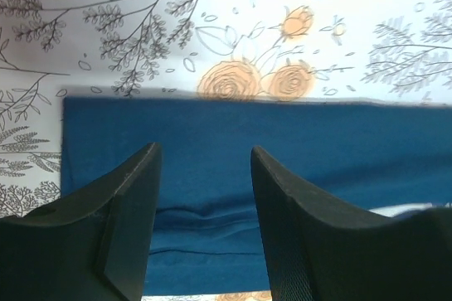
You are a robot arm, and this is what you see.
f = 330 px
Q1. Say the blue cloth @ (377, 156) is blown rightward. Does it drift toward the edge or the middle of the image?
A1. the edge

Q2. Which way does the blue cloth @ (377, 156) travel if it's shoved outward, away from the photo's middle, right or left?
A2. right

